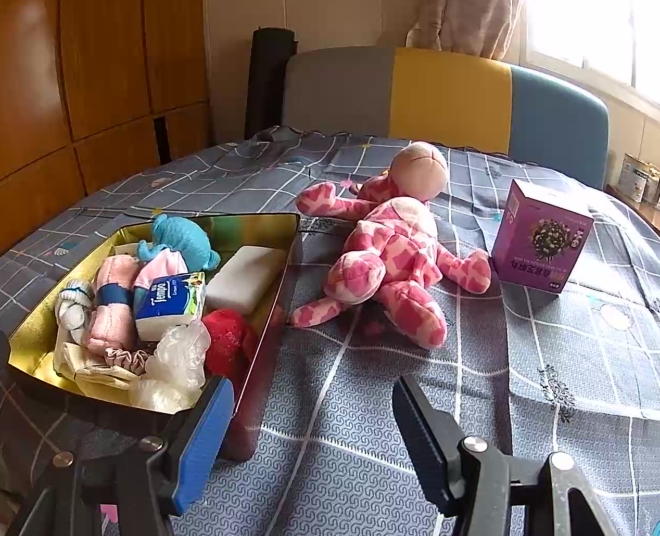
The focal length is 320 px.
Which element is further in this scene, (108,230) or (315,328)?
(108,230)

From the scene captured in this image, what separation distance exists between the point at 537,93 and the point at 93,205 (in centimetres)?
127.8

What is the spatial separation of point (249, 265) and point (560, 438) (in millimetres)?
341

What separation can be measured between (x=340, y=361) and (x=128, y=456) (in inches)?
8.11

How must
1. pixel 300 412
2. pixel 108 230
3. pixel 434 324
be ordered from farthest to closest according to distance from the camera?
pixel 108 230 > pixel 434 324 > pixel 300 412

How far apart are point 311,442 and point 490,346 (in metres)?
0.184

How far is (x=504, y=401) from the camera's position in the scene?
21.0cm

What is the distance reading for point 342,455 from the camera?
17.8cm

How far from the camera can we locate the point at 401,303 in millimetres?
255

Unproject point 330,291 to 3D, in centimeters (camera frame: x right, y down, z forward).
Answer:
(0.0, 1.7, 23.5)

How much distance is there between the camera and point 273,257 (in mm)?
346

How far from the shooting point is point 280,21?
1.032 m

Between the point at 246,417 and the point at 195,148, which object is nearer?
the point at 246,417

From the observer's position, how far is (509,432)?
7.26 inches

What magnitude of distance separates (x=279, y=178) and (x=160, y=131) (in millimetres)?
813

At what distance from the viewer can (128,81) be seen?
2.748ft

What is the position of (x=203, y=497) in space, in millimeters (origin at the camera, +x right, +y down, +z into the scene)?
(-79, 144, 152)

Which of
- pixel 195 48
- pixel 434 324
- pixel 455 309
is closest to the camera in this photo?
pixel 434 324

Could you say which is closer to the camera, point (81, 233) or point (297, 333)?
point (297, 333)

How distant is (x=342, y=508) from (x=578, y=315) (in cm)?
35.6

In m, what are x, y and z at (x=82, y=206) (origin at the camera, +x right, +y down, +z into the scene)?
(-0.628, -0.175, 0.630)

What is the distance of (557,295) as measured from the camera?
34.0 centimetres

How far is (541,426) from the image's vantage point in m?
0.186
